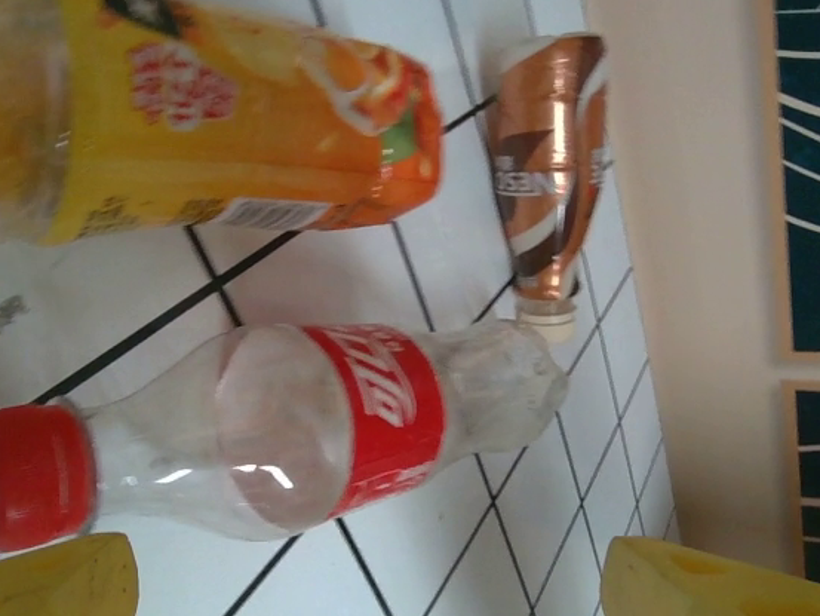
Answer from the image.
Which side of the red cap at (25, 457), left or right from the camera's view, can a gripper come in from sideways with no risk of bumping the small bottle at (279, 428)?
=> left
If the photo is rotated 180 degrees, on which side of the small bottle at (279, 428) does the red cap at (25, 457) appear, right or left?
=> right
